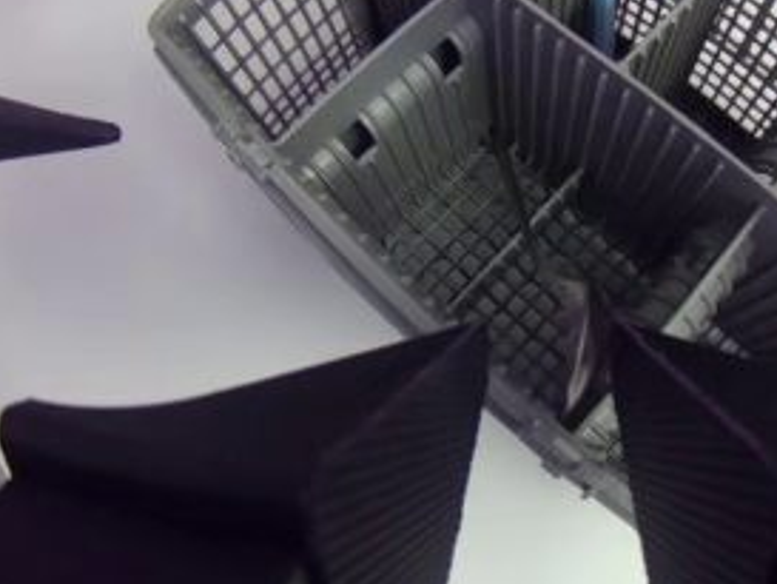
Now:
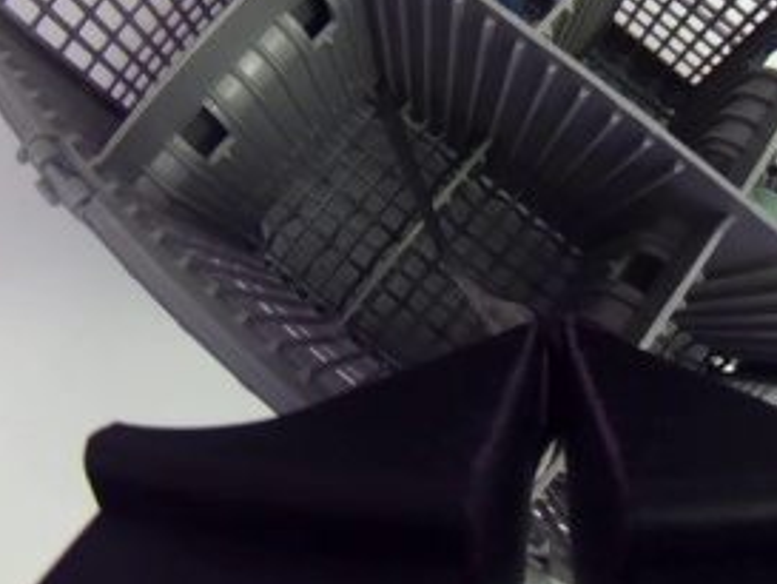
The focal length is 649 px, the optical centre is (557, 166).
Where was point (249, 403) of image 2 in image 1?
hidden
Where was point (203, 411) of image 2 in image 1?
hidden
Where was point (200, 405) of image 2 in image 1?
hidden
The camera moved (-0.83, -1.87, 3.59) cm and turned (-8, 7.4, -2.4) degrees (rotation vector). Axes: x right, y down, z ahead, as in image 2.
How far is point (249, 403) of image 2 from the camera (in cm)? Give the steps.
In image 1: hidden, so can't triangulate
Depth ≈ 19.1 cm
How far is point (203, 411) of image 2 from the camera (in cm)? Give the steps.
In image 1: hidden, so can't triangulate
Depth ≈ 18.8 cm
